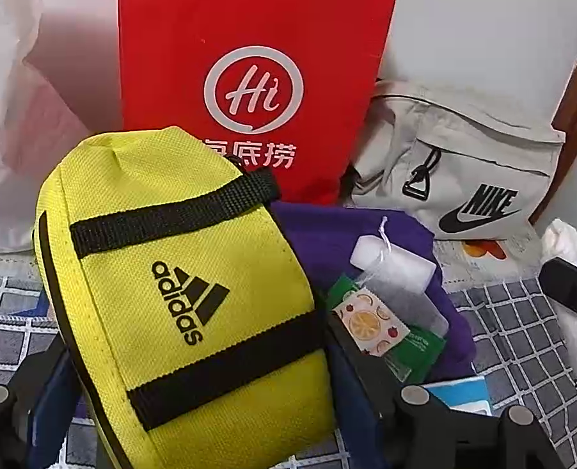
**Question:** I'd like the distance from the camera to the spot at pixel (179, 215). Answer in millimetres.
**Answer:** 109 mm

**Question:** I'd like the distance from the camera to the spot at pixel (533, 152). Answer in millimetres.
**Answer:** 457 mm

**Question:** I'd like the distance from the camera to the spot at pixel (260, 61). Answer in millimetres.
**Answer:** 297 mm

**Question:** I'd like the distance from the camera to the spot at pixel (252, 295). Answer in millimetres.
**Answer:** 105 mm

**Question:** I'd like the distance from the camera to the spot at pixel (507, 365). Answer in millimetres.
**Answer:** 366 mm

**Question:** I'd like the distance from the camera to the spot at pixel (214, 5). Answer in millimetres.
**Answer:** 255 mm

